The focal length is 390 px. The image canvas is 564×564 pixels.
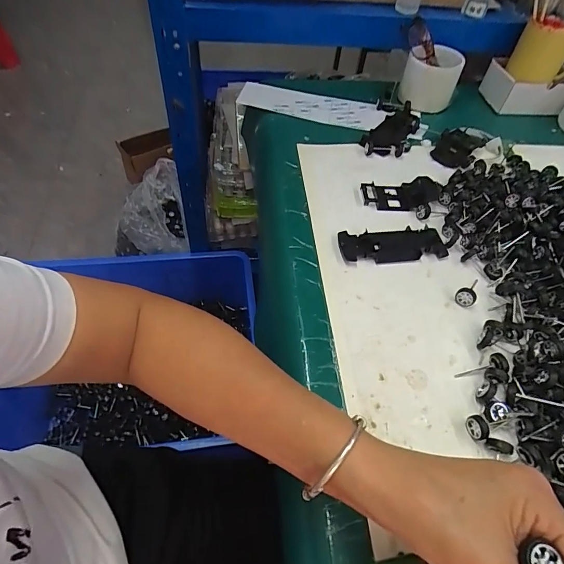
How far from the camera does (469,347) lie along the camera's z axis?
38.5 cm

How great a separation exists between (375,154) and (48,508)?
0.56 meters

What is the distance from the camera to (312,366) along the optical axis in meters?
0.36

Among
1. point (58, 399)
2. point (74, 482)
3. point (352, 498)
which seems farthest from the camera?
point (58, 399)

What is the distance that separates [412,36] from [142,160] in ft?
3.40

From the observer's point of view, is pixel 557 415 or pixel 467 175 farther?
pixel 467 175

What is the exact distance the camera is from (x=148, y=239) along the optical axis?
1.14 meters

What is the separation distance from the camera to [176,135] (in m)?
0.74

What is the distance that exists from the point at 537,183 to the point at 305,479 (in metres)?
0.50

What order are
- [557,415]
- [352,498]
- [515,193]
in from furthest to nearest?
[515,193] → [557,415] → [352,498]

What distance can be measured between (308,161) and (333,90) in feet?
0.64

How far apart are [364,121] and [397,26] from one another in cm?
16.9

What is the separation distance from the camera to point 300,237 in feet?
1.51

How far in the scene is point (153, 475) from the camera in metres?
0.48

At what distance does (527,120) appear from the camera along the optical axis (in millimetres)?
669

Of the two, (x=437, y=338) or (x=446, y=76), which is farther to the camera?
(x=446, y=76)

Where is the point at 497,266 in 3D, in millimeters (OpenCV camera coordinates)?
(245, -17, 441)

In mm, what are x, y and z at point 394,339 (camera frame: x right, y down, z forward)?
(111, 57, 384)

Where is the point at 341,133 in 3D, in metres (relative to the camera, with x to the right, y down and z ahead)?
(0.091, -0.227, 0.594)

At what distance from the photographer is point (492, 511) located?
19.1cm

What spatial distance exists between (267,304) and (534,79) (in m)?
0.81

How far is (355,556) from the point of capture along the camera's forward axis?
27.6cm
